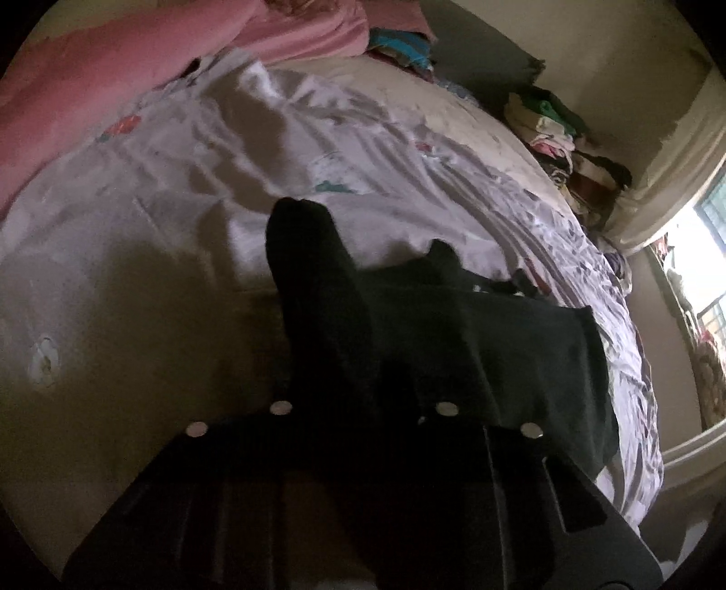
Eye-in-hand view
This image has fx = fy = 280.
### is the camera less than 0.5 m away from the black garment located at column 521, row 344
yes

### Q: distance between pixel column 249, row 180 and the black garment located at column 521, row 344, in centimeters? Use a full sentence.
The direct distance between pixel column 249, row 180 and the black garment located at column 521, row 344 works out to 26.3 cm.

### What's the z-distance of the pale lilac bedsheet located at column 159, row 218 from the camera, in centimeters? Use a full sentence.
The estimated depth of the pale lilac bedsheet located at column 159, row 218 from the camera is 14.8 cm.

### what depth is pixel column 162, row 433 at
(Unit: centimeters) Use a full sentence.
The z-distance from the camera to pixel column 162, row 433 is 9.8 cm.

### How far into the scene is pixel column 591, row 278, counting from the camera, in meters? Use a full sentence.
From the viewpoint of this photo, pixel column 591, row 278 is 0.482 m away.

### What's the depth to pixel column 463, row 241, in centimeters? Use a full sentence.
In camera coordinates, pixel column 463, row 241 has a depth of 28.4 cm.

